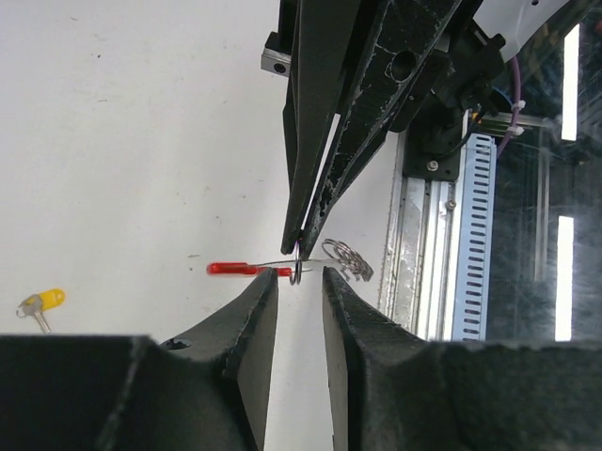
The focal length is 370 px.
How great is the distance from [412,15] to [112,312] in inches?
18.16

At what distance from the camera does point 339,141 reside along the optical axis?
131mm

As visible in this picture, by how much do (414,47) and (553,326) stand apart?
43.9cm

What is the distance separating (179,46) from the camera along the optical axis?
0.530 m

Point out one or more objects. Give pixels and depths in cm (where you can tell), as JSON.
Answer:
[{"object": "yellow-headed key", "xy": [46, 300], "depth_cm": 45.3}, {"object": "keyring", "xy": [299, 267]}, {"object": "table", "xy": [141, 140], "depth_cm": 49.9}]

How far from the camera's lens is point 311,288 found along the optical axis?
1.461 ft

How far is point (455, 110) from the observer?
444 millimetres

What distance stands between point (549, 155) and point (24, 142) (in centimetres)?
70.8

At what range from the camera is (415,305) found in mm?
438

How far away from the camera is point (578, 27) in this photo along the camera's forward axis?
52.2cm

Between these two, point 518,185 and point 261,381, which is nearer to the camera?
point 261,381

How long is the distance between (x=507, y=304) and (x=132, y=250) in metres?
0.464

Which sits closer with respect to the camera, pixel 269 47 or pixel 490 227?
pixel 269 47

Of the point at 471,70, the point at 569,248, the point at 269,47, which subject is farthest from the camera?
the point at 569,248

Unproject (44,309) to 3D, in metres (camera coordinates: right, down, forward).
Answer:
(-0.317, 0.100, 0.451)

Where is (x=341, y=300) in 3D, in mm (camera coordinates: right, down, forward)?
(11, 20, 105)

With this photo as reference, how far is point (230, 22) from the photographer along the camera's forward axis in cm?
53.6

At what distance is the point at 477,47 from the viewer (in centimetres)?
35.1
